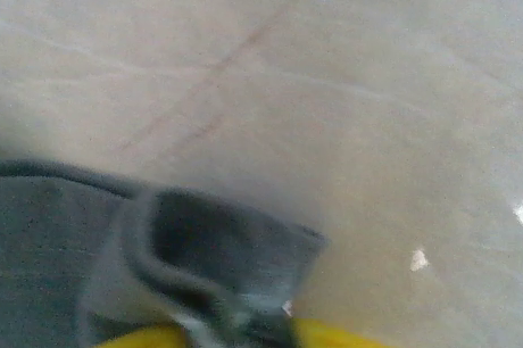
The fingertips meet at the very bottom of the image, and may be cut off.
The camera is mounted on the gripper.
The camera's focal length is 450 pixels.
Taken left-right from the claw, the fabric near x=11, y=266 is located five centimetres left.
